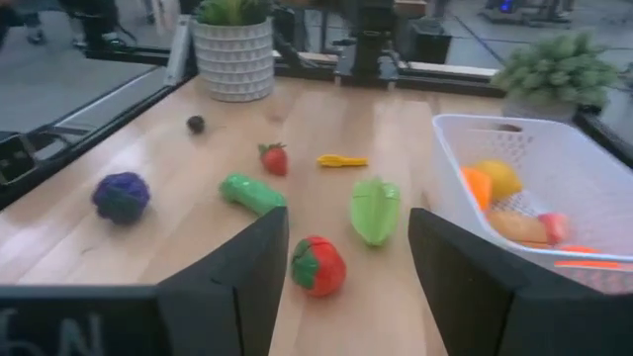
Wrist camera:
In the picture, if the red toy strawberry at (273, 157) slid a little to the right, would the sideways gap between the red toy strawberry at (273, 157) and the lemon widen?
No.
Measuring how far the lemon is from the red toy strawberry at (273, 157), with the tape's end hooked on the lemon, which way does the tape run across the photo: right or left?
Left.
